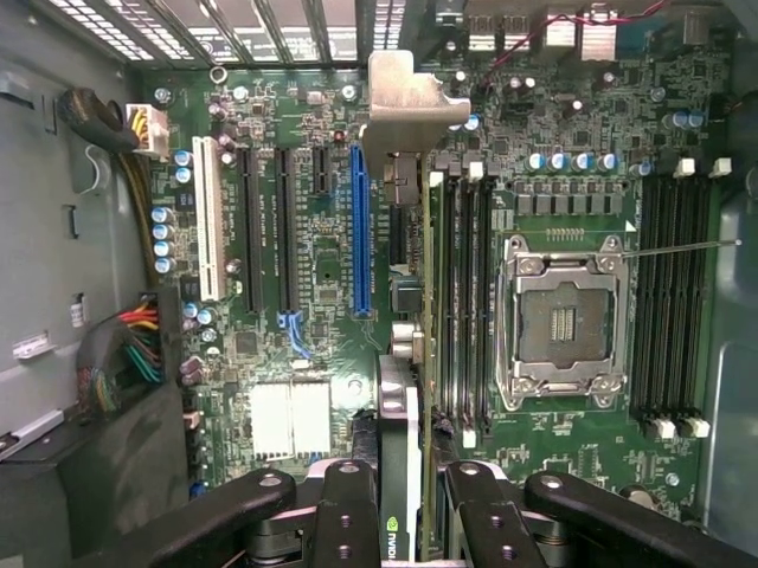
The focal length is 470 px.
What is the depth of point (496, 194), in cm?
26.0
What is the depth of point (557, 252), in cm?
26.3
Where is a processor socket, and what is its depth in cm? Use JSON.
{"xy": [561, 301], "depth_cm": 26.6}
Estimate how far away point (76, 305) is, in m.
0.202
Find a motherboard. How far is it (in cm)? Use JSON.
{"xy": [580, 165], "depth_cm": 25.1}
